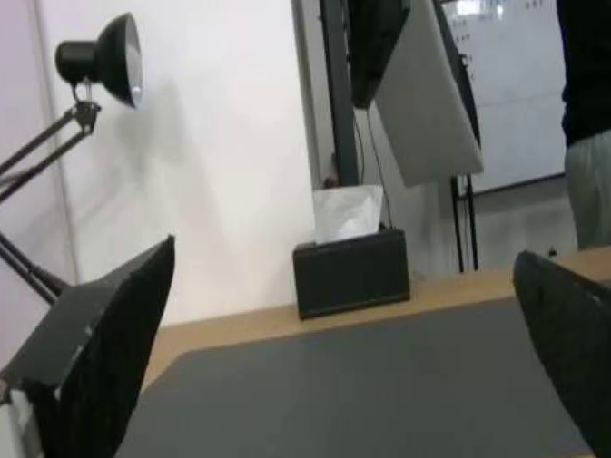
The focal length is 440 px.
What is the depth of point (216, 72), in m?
0.927
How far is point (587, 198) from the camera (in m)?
1.241
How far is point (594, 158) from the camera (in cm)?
119.1
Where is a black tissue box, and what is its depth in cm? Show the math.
Location: (362, 272)
Edge pixels: (296, 283), (406, 263)
Span in the image = √((406 − 296)² + (283 − 263)²) = 112 px
True span ≈ 19.4 cm
Depth = focal length × true span ÷ span in the image = 440 × 19.4 ÷ 112 = 76.2 cm
